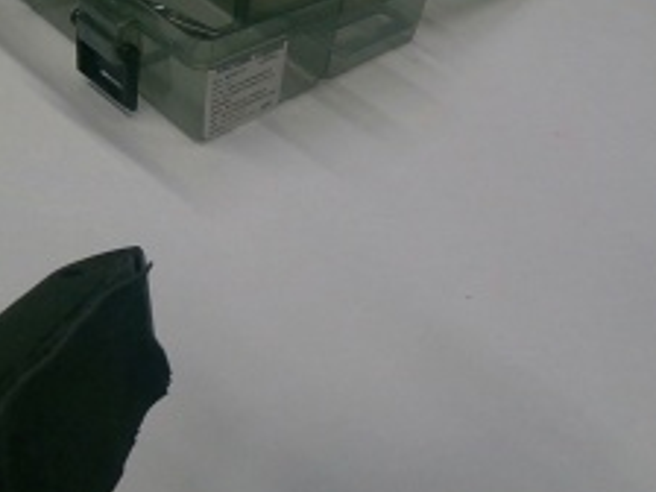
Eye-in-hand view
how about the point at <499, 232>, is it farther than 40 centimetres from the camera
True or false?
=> false
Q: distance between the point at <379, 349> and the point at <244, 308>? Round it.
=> approx. 4 centimetres
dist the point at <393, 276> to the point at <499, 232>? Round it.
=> approx. 5 centimetres
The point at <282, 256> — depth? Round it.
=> approx. 20 centimetres
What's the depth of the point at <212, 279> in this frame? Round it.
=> approx. 19 centimetres
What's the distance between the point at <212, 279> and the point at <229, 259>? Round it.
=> approx. 1 centimetre
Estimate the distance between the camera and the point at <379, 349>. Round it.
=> approx. 18 centimetres
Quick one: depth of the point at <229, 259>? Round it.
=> approx. 19 centimetres
